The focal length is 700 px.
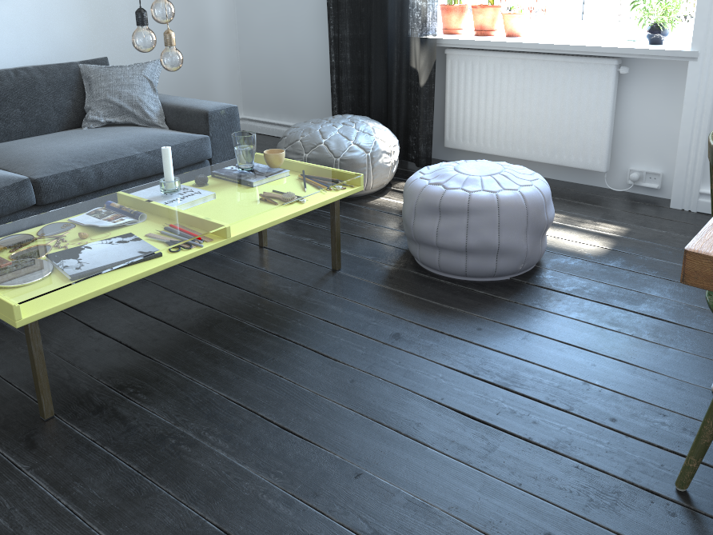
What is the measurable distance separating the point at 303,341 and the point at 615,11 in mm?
2743

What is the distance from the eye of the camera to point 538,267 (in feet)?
9.40

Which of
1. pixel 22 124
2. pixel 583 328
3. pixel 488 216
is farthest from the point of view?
pixel 22 124

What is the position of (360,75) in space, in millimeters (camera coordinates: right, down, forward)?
(23, -1190, 4283)

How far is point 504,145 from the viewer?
158 inches

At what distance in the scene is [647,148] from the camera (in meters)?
3.61

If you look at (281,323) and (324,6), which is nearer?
(281,323)

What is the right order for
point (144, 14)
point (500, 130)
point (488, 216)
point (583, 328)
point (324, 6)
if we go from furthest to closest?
point (324, 6) > point (500, 130) > point (488, 216) > point (583, 328) > point (144, 14)

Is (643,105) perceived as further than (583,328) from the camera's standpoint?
Yes

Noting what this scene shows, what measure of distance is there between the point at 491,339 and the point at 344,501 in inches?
34.2

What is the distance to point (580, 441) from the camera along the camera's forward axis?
1.87 m

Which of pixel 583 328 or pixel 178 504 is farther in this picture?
pixel 583 328

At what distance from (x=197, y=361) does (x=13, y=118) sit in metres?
2.02

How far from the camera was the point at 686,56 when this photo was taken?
3209 mm

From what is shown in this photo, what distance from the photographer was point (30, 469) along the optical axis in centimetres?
179

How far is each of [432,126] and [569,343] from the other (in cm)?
211

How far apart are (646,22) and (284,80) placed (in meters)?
2.37

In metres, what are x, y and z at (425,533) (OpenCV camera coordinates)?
(0.15, 0.57, 1.59)

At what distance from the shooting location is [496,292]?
2.67 m

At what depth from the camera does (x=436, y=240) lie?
271 cm

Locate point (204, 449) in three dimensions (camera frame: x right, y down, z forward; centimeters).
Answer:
(-39, 46, 185)

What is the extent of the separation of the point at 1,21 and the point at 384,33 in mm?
2146

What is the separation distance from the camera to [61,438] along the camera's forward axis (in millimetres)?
1904
